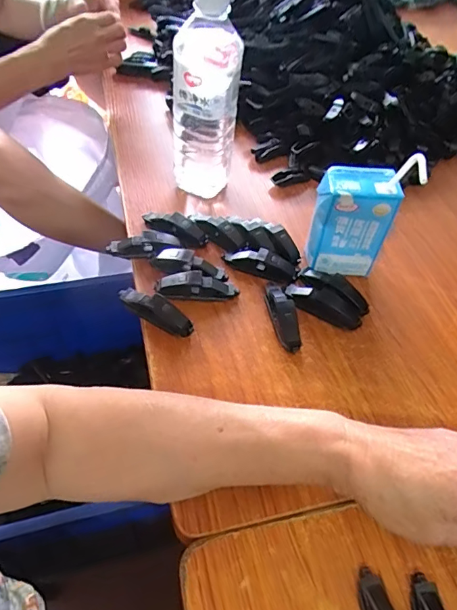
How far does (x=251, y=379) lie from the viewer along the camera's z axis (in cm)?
39.9

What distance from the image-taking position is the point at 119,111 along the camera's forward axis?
686 millimetres

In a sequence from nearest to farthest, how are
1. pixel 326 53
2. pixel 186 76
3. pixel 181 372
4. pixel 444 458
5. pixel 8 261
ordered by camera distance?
1. pixel 444 458
2. pixel 181 372
3. pixel 186 76
4. pixel 326 53
5. pixel 8 261

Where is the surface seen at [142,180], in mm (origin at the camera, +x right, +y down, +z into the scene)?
(-109, -158, 580)

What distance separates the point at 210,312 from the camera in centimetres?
44.5

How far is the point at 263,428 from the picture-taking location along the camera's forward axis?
309 mm

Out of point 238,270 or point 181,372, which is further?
point 238,270

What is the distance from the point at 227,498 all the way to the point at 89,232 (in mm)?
458

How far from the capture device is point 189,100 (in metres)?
0.468

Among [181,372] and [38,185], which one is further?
[38,185]

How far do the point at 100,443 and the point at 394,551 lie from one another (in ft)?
0.711

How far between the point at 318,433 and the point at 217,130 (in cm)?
33.8

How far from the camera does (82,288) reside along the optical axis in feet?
2.748

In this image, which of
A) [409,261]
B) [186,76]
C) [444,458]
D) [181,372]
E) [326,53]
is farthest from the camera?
[326,53]

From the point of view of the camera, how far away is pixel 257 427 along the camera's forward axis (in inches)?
12.18

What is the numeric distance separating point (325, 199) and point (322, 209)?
0.013m

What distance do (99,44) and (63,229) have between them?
0.265 meters

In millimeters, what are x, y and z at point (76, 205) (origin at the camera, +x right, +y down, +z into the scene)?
(-206, -135, 620)

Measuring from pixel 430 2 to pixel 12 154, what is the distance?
1.028 m

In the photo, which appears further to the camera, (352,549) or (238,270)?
(238,270)

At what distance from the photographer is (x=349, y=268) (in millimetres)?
479

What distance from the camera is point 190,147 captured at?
539mm

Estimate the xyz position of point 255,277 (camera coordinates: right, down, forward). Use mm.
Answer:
(28, -28, 475)
